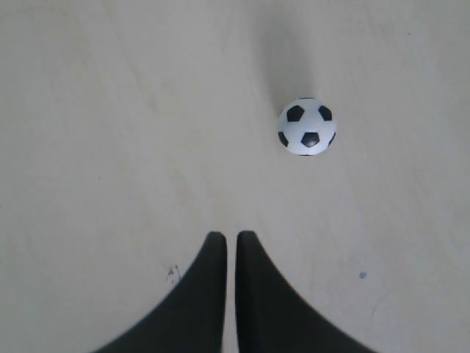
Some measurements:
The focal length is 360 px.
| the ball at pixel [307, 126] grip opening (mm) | 35 |
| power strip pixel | not in view |
